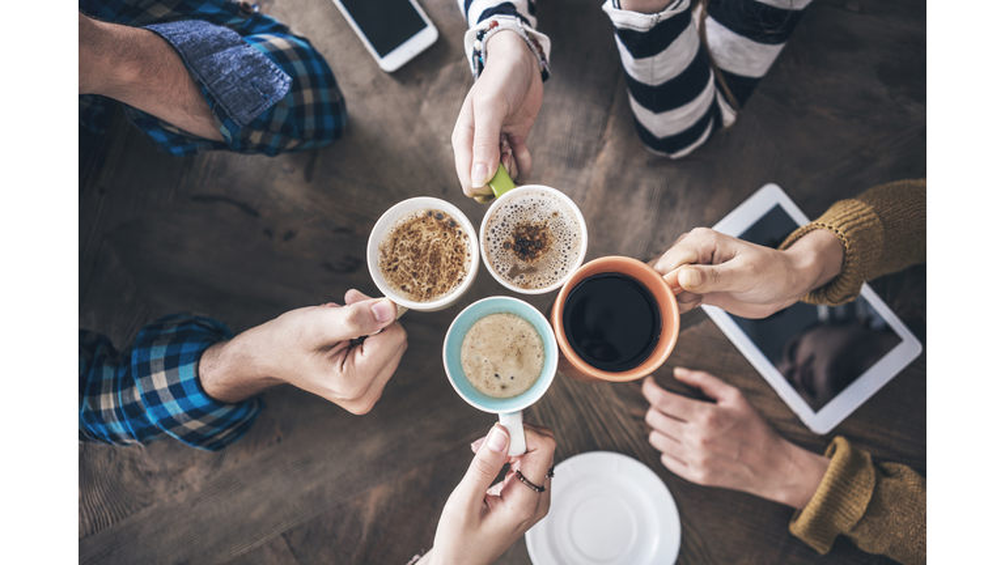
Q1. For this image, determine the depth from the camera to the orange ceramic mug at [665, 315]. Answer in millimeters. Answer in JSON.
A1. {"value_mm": 413}

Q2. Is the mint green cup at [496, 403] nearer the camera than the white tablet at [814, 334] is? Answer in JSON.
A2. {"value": true}

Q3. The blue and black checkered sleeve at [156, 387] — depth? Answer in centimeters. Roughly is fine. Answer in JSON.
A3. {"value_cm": 50}

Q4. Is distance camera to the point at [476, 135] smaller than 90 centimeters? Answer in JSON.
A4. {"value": true}

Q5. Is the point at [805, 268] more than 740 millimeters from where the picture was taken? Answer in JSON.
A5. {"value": false}

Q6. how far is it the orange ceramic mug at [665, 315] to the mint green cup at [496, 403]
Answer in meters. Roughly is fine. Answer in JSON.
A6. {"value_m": 0.14}

